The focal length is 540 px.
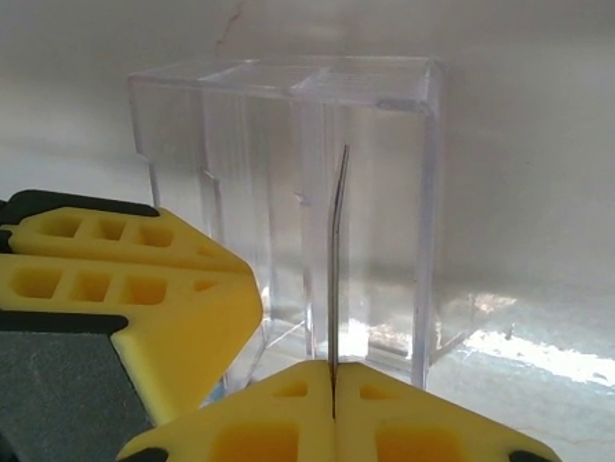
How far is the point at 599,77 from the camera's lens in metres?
0.13

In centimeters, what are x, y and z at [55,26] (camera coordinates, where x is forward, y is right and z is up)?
(23.4, -11.0, 8.9)

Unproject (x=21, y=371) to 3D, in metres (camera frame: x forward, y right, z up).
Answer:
(0.118, -0.060, -0.029)

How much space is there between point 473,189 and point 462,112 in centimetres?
2.3

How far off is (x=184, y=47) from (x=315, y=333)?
4.68 inches

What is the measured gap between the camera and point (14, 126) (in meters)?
0.28

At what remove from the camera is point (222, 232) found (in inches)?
8.67

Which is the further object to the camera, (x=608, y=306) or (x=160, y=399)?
(x=608, y=306)

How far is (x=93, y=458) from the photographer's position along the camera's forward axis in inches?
5.23

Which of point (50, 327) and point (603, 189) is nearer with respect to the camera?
point (50, 327)

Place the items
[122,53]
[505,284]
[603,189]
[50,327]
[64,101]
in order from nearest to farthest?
[50,327] < [603,189] < [505,284] < [122,53] < [64,101]

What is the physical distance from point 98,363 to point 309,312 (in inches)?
3.99

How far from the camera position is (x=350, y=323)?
0.20 m

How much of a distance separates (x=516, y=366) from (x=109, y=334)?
0.12 m

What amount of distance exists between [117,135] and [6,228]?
0.343 feet

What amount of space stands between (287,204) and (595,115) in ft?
0.34

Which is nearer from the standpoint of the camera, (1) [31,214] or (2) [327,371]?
(2) [327,371]

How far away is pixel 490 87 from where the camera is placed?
146 mm

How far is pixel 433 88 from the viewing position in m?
0.15

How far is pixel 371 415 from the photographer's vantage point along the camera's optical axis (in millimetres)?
73

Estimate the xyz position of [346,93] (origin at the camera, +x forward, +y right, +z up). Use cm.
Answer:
(16.1, 1.2, 4.2)

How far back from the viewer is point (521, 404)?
0.574 ft

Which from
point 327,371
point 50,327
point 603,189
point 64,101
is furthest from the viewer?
point 64,101
